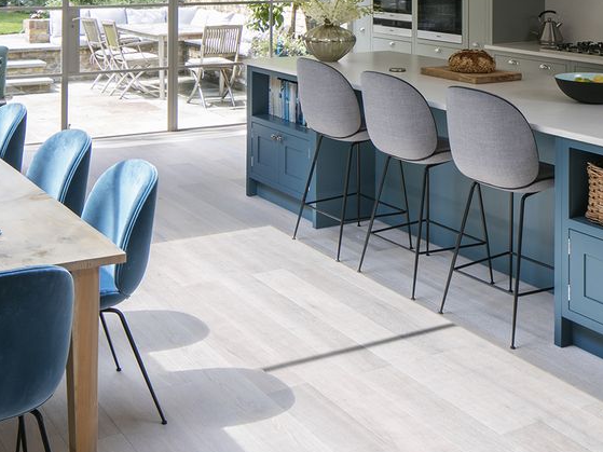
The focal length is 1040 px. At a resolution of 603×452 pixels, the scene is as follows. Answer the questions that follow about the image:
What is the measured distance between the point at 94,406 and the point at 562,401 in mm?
1703

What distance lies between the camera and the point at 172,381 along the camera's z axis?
155 inches

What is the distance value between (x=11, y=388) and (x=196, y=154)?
5.87 m

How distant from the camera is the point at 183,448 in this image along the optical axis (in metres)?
3.42

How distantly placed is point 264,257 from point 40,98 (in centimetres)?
398

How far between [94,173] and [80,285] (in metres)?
4.89

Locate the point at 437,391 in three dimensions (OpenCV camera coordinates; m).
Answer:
(0.50, 0.60, 3.87)

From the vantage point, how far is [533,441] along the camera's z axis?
346 centimetres

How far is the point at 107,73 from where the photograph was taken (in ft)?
29.6

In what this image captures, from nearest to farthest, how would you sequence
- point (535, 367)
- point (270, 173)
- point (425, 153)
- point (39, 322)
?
point (39, 322)
point (535, 367)
point (425, 153)
point (270, 173)

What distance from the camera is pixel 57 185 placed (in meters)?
4.17

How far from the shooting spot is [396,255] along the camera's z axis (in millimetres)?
5563

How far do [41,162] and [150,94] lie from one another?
502cm

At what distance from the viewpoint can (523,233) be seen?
495cm

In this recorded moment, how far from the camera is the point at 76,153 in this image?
13.4ft

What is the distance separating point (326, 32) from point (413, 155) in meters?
1.69

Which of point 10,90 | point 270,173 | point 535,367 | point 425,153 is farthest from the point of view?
point 10,90

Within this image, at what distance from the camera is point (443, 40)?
8.50m

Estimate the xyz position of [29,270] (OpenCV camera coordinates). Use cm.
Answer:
(-65, 10, 249)

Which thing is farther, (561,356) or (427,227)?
(427,227)

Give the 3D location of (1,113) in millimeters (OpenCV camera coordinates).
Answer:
(-1453, -545, 5039)

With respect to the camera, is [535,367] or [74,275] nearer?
[74,275]

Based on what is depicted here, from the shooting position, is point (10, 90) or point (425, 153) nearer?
point (425, 153)
